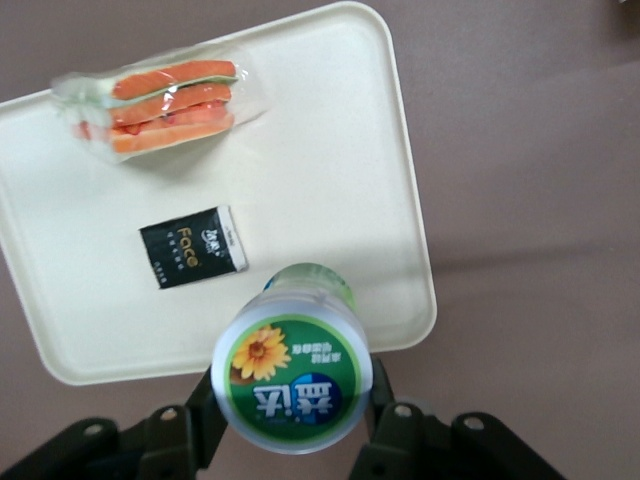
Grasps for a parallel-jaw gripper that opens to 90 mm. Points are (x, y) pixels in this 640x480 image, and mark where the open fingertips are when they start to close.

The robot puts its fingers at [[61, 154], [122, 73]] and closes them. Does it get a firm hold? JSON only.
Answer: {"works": false, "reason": "slips"}

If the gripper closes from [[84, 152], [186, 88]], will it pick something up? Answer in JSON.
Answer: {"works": false, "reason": "slips"}

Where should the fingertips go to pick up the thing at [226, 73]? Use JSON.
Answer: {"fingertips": [[94, 59], [128, 182]]}

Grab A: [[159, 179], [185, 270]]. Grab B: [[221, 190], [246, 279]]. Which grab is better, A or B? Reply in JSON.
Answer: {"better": "B", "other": "finger_hits_object"}

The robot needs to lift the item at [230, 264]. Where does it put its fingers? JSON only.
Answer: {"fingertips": [[184, 202], [212, 286]]}

